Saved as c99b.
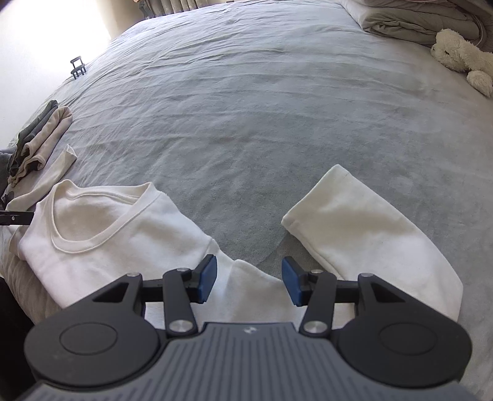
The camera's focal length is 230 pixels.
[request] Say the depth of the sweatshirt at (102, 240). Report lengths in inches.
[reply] About 5.4 inches
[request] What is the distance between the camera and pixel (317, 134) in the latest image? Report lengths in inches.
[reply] About 10.0 inches
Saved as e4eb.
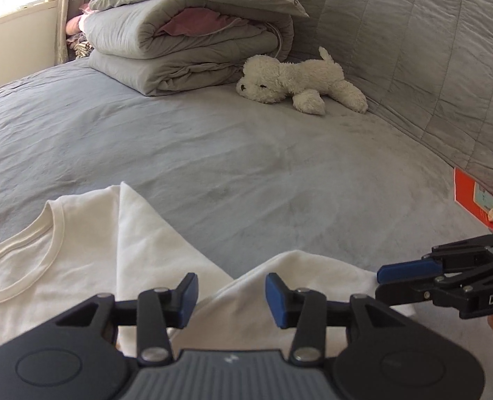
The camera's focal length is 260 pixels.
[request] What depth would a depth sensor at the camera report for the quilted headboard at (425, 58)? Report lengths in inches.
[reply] About 19.8 inches
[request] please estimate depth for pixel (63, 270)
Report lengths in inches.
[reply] About 7.3 inches
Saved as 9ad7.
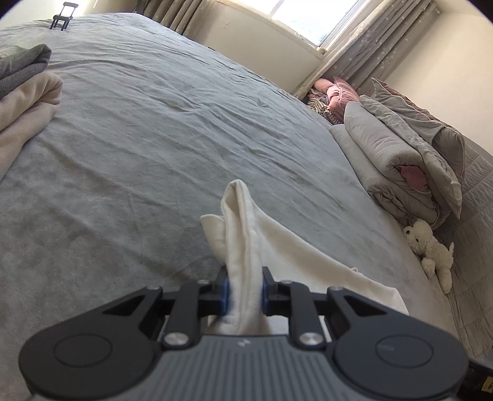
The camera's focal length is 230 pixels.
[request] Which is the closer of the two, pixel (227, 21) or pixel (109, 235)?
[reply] Pixel (109, 235)
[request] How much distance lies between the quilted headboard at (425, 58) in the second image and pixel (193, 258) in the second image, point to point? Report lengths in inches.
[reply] About 29.5 inches
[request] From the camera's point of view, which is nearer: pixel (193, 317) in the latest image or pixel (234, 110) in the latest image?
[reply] Pixel (193, 317) in the latest image
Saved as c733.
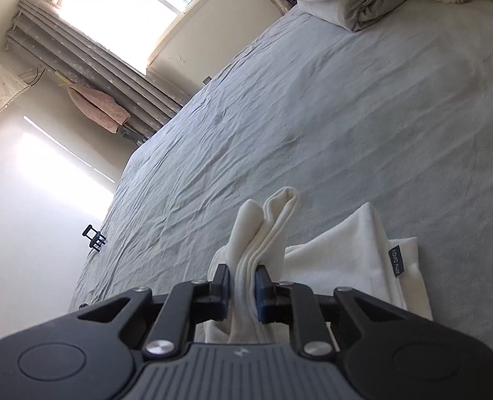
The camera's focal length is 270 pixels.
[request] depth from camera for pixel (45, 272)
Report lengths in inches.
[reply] About 58.8 inches
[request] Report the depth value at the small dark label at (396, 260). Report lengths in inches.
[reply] About 6.7 inches
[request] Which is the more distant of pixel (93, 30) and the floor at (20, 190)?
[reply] Pixel (93, 30)
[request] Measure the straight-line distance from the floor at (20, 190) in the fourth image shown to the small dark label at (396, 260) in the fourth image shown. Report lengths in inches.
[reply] About 92.9 inches
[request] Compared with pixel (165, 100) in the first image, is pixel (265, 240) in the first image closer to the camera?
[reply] Yes
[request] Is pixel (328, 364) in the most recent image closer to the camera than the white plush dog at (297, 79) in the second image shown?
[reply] Yes
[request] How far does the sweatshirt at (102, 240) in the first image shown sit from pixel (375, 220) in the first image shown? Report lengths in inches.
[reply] About 8.4 inches
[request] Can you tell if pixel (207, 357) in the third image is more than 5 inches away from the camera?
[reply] No
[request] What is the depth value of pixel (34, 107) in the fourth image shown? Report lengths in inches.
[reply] About 75.1 inches
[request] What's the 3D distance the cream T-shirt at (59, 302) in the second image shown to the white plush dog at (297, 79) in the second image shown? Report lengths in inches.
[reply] About 22.7 inches
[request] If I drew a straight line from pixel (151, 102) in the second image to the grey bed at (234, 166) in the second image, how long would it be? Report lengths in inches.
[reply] About 11.3 inches
